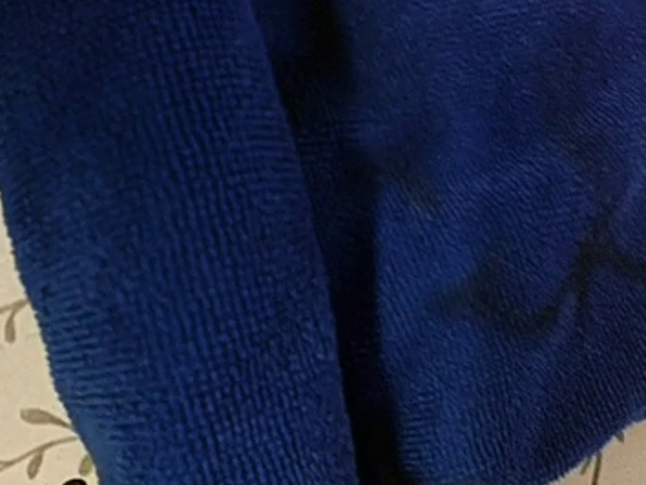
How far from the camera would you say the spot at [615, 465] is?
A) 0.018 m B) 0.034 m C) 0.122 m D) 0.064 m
C)
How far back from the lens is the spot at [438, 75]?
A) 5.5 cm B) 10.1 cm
B)
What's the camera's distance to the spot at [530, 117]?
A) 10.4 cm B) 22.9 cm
A)
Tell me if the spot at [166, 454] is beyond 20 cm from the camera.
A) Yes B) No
B)
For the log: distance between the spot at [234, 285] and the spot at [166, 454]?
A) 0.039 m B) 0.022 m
B)
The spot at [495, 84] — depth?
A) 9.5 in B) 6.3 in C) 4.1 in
C)
